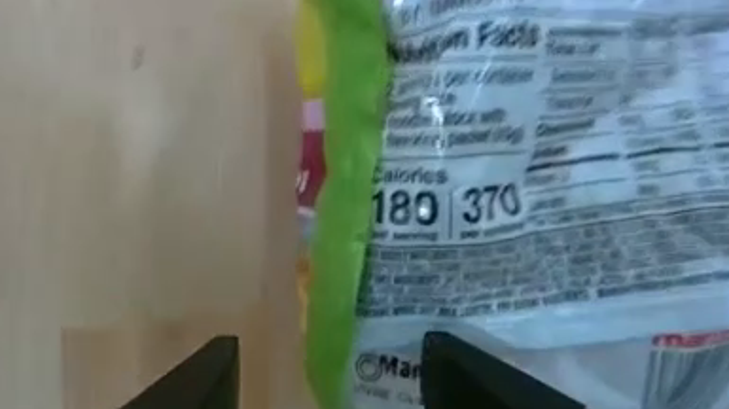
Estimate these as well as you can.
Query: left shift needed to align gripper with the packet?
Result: nope
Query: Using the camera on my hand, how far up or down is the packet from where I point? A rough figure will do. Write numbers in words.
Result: one inch up
